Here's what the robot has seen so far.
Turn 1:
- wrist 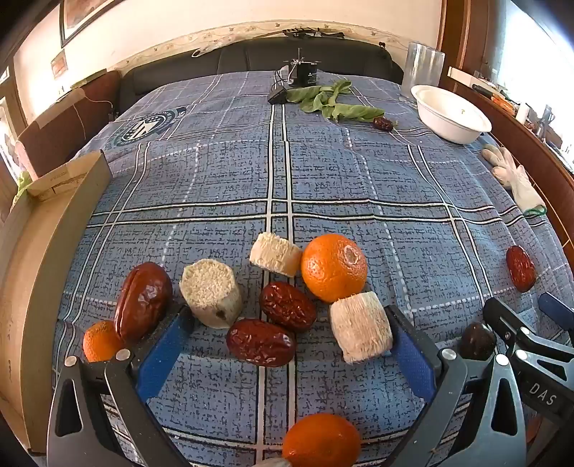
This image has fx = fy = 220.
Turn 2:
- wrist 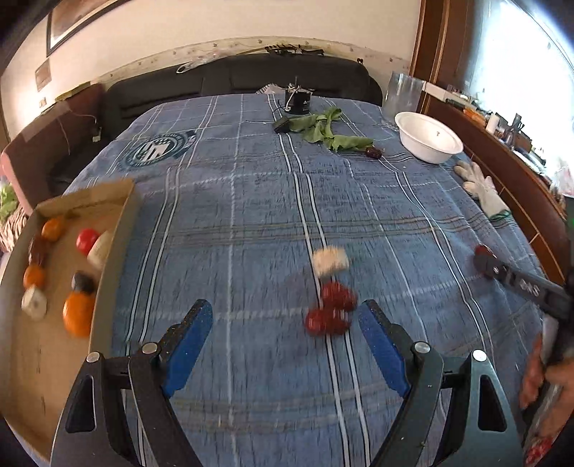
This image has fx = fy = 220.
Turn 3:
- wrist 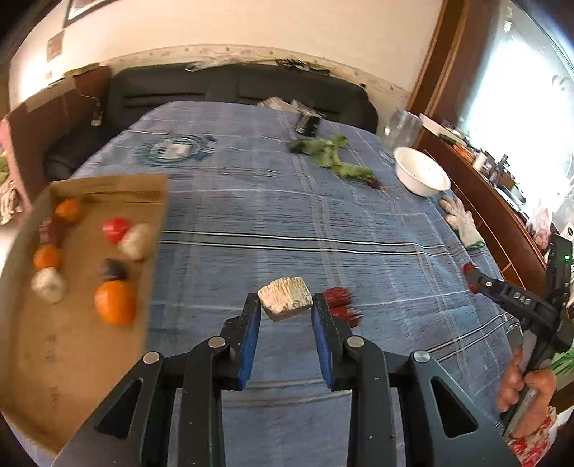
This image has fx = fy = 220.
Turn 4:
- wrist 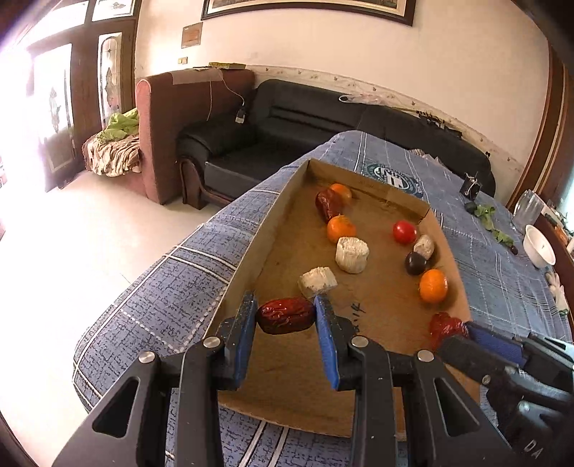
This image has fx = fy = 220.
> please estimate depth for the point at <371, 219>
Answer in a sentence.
The range from the camera to the point at <371, 219> is 27.9 cm.
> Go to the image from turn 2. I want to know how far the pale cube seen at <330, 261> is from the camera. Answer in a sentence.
The pale cube seen at <330, 261> sits 16.5 cm from the camera.
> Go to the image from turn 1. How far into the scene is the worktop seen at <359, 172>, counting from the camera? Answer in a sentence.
Measured from the camera, the worktop seen at <359, 172> is 18.1 cm away.
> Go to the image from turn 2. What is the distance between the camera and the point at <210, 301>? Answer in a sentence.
Relative to the camera, the point at <210, 301> sits at a depth of 16.1 cm.
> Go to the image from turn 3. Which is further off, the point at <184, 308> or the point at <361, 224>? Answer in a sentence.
Of the point at <184, 308> and the point at <361, 224>, the more distant from the viewpoint is the point at <361, 224>.
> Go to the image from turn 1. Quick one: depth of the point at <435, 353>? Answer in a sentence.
The camera depth at the point at <435, 353> is 6.1 cm.
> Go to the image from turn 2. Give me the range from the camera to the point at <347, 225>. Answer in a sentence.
Relative to the camera, the point at <347, 225> sits at a depth of 22.1 cm.
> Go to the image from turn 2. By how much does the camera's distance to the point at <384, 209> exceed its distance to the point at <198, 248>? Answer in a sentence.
The extra depth of the point at <384, 209> over the point at <198, 248> is 4.7 cm.
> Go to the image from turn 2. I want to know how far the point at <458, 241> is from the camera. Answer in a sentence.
The camera sees the point at <458, 241> at a depth of 21.6 cm.
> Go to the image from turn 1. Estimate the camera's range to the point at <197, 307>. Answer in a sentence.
The estimated depth of the point at <197, 307> from the camera is 9.3 cm.
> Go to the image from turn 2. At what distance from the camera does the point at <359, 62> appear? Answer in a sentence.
The point at <359, 62> has a depth from the camera of 95.2 cm.
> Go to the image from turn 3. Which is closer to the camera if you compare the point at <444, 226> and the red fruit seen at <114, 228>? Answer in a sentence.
In the comparison between the point at <444, 226> and the red fruit seen at <114, 228>, the closer to the camera is the red fruit seen at <114, 228>.
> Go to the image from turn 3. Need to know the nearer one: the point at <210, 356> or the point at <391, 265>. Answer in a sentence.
Comparing how far the point at <210, 356> and the point at <391, 265> are from the camera, the nearer is the point at <210, 356>.
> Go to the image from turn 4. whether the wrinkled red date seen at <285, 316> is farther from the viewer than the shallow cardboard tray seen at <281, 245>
No.
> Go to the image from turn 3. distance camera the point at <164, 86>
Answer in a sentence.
The distance between the lens and the point at <164, 86> is 95.0 cm.
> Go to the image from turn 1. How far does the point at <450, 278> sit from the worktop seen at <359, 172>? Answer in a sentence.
A string stretched from the worktop seen at <359, 172> to the point at <450, 278> would measure 11.7 cm.
